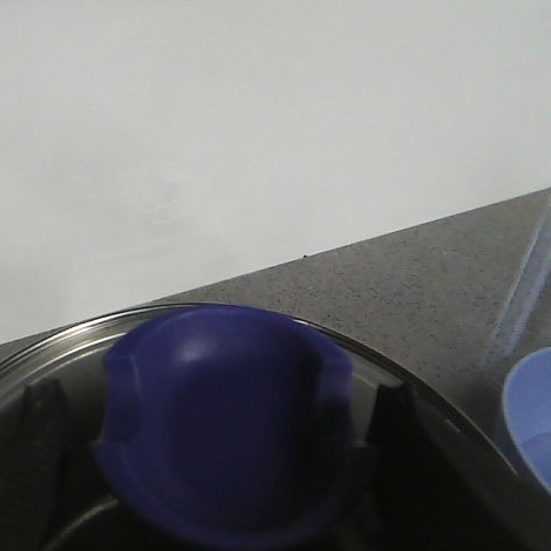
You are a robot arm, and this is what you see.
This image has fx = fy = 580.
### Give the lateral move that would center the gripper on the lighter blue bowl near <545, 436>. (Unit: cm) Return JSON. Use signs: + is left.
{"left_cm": -19.0}

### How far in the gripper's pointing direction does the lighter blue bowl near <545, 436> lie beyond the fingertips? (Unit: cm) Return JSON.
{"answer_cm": 18.1}

